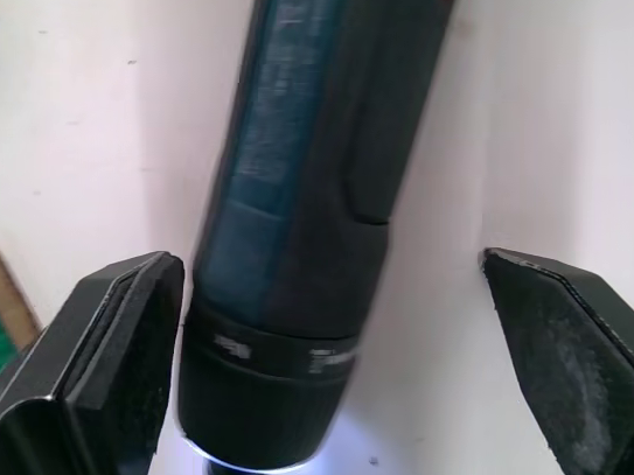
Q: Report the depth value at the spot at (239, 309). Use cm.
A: About 8.3 centimetres.
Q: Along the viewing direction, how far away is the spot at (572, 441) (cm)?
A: About 7.4 centimetres.
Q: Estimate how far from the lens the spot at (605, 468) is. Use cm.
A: About 6.6 centimetres.
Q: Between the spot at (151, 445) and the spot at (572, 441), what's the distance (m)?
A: About 0.069 metres.
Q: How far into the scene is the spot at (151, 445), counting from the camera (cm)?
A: About 7.6 centimetres.
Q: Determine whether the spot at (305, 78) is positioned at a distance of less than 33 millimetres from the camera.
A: No.
